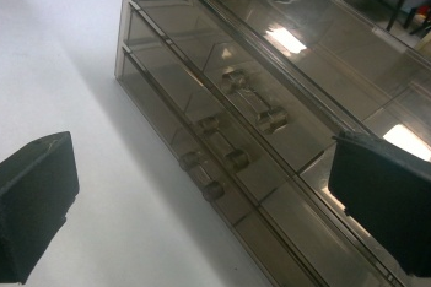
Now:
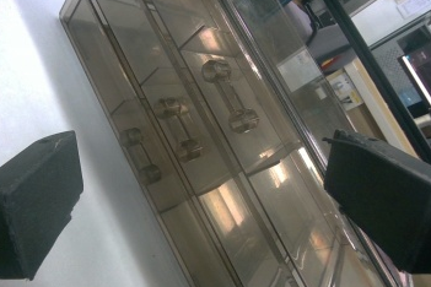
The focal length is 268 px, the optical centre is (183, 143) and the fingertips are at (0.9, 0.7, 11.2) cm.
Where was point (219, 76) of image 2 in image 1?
[235, 86]
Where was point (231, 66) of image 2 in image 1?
[247, 72]
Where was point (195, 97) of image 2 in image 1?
[232, 111]
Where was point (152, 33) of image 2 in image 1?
[179, 64]
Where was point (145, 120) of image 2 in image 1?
[197, 143]
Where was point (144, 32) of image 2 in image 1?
[172, 66]
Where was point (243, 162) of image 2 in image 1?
[290, 161]
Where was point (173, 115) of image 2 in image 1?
[215, 132]
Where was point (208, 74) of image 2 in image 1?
[226, 87]
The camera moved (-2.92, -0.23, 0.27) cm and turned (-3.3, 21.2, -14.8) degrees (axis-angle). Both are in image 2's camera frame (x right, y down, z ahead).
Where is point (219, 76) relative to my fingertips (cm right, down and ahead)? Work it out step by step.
Same point in image 1: (235, 86)
Lens distortion: small
Without the rotation = (235, 86) rotated by (3.3, -21.2, 14.8) degrees = (151, 73)
Disparity in x = 151 - 219 = -68 px
Pixels from centre = 151 - 183 = -32 px
Depth = (focal length × move right - pixels from centre × move ahead) / disparity = (268 × (-2.92) - (-32) × 0.27) / (-68) = (-782.56 - (-8.64)) / (-68) = -773.92 / (-68) = 11.4 cm
Right of the camera = (x - centre x) × depth / focal length = (219 - 183) × 11.4 / 268 = 1.5 cm
Down from the camera = (y - centre y) × depth / focal length = (76 - 143) × 11.4 / 268 = -2.9 cm
From the fingertips = (right, down, depth) - fingertips = (1.5, -2.9, 11.4) - (0.9, 0.7, 11.2) = (0.6, -3.6, 0.2) cm
Would the fingertips close on that exact spot? no
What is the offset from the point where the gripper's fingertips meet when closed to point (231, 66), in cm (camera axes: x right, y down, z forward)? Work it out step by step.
Same point in image 1: (247, 72)
Lens distortion: small
Without the rotation = (247, 72) rotated by (3.3, -21.2, 14.8) degrees = (166, 64)
Disparity in x = 166 - 231 = -65 px
Pixels from centre = 166 - 183 = -17 px
Depth = (focal length × move right - pixels from centre × move ahead) / disparity = (268 × (-2.92) - (-17) × 0.27) / (-65) = (-782.56 - (-4.59)) / (-65) = -777.97 / (-65) = 12.0 cm
Right of the camera = (x - centre x) × depth / focal length = (231 - 183) × 12.0 / 268 = 2.1 cm
Down from the camera = (y - centre y) × depth / focal length = (66 - 143) × 12.0 / 268 = -3.4 cm
From the fingertips = (right, down, depth) - fingertips = (2.1, -3.4, 12.0) - (0.9, 0.7, 11.2) = (1.2, -4.1, 0.8) cm
Would the fingertips close on that exact spot? no
